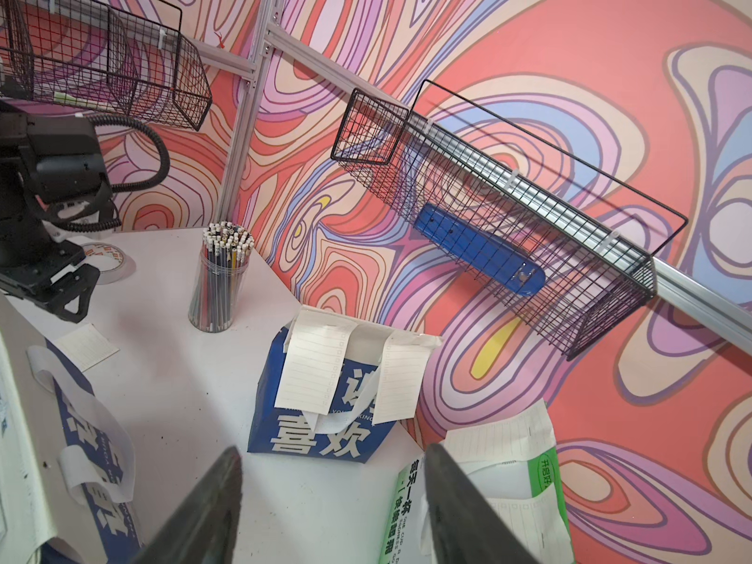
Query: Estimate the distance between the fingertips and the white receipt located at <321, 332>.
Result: 11.0 in
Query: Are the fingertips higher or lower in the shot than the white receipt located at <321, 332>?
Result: lower
